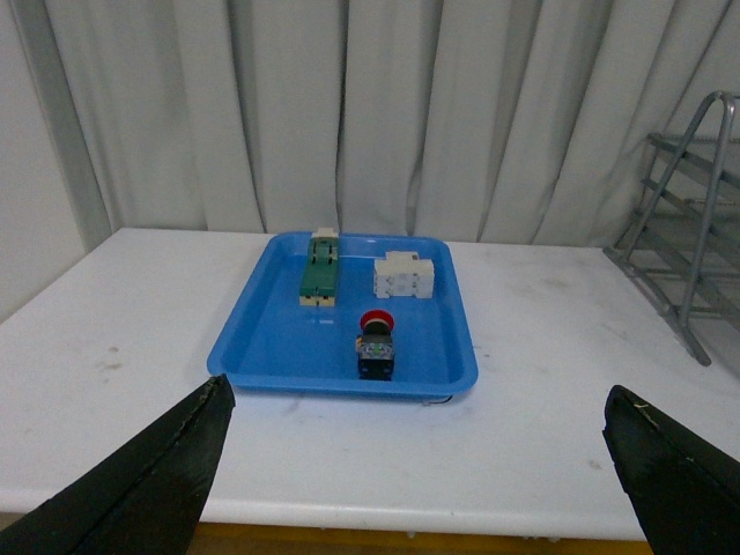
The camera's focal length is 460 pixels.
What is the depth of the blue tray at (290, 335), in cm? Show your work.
Real span ≈ 25.6 cm
Edge pixels: (235, 307), (466, 322)
Span in pixels = √((466 - 235)² + (322 - 307)²) = 231 px
Depth = focal length × real span / span in pixels = 460 × 25.6 / 231 = 51.0 cm
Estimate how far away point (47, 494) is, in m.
0.354
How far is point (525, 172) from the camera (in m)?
0.670
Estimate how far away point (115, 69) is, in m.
0.602
